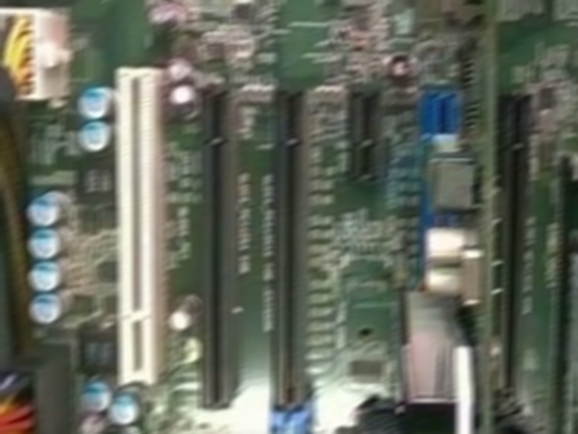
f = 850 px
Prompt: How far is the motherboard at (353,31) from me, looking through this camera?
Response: About 0.232 m.

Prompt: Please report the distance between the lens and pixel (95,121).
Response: The camera is 0.239 m from pixel (95,121).

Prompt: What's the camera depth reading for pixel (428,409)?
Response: About 0.132 m.

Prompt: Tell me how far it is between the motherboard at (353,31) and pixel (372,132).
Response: Somewhere around 0.029 m.

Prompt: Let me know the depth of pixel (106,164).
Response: That's 0.241 m.

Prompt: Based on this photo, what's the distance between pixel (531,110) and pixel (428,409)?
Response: roughly 0.123 m

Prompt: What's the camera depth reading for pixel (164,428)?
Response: I'd say 0.253 m.

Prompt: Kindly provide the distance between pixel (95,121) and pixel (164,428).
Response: Around 0.090 m, point to point.

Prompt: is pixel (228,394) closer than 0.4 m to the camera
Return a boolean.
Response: true

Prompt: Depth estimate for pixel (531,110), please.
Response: Its depth is about 0.229 m.

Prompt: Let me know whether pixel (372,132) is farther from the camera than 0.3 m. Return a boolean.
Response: false

